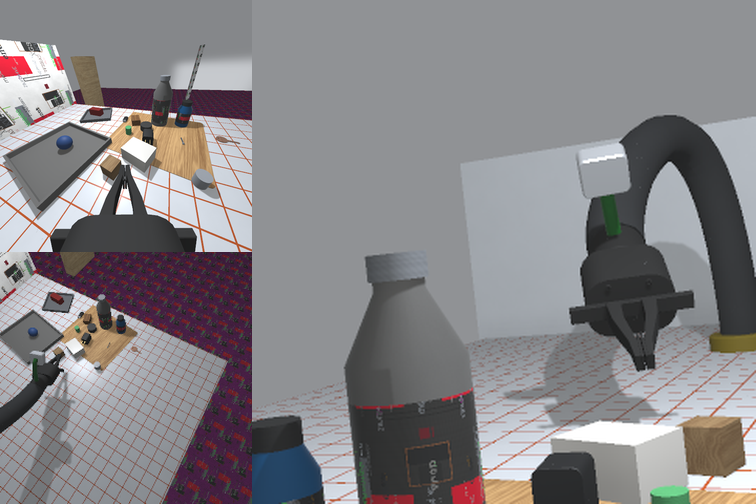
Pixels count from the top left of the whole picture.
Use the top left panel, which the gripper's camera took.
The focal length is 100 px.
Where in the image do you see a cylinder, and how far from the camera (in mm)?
(202,179), 179 mm

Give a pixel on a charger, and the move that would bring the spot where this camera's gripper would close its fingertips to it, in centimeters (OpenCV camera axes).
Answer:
[148, 136], offset (6.4, -4.0, 11.3)

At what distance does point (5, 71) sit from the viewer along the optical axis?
35.5cm

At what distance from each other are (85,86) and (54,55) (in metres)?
1.24

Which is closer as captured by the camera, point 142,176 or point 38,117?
point 142,176

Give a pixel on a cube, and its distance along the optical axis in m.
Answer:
(111, 167), 0.206 m

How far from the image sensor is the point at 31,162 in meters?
0.27

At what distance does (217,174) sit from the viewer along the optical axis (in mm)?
212

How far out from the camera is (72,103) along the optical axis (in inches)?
24.91

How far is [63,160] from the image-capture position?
266mm

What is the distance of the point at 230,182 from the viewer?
0.20 m

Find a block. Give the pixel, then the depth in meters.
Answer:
[138,153], 0.224 meters

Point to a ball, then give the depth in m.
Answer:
(64, 142), 0.276 m

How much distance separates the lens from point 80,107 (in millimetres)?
591

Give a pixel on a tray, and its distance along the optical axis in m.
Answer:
[54, 161], 0.264 m

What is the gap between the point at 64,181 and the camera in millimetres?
202

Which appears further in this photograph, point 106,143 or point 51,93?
point 51,93

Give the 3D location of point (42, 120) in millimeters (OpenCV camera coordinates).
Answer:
(-415, -26, 480)

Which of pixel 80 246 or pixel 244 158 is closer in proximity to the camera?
pixel 80 246

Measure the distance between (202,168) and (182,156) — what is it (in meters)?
0.04

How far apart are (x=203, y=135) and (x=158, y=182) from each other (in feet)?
0.76

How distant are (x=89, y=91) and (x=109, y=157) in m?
1.79

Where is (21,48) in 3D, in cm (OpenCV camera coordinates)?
(-41.4, -30.9, 38.3)
